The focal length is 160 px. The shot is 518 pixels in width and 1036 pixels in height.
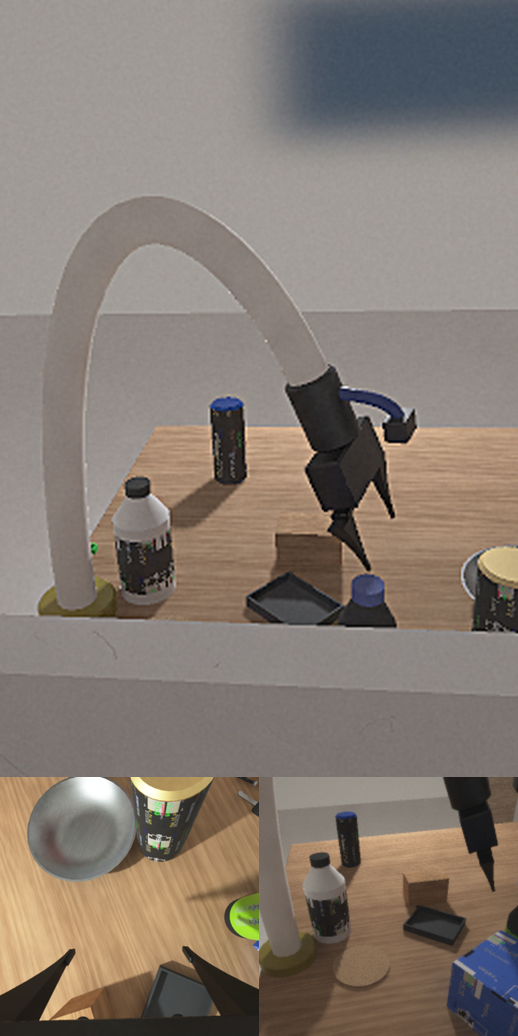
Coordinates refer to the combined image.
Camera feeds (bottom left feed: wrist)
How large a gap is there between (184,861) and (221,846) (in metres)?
0.05

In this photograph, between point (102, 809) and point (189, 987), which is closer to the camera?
point (189, 987)

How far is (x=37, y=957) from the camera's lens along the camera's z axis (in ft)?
0.78

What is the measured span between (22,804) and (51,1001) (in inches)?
12.37

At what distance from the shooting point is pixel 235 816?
22.6 centimetres

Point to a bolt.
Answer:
[249,780]

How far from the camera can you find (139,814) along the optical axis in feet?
0.48

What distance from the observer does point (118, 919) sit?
9.03 inches

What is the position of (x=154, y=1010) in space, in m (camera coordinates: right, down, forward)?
(0.032, 0.134, 0.208)

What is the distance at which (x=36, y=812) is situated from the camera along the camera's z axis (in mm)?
235

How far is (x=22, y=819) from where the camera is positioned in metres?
0.27

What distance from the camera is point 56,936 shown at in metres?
0.24

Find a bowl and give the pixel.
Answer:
(81, 828)

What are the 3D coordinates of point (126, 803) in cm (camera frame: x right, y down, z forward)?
(-0.4, -14.3, 22.3)

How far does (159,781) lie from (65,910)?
7.69 inches

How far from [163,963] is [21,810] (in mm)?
332

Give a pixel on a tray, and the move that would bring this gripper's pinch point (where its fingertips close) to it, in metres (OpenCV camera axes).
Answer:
[176,996], offset (0.061, 0.079, 0.069)

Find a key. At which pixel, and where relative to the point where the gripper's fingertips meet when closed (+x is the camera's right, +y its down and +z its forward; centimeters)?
(251, 802), offset (16.9, -18.1, 8.6)

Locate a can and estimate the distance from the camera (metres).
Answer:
(166, 812), 0.127 metres

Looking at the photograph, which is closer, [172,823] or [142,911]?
[172,823]

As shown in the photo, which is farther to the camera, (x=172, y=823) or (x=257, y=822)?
(x=257, y=822)

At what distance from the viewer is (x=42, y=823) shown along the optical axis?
0.24 meters
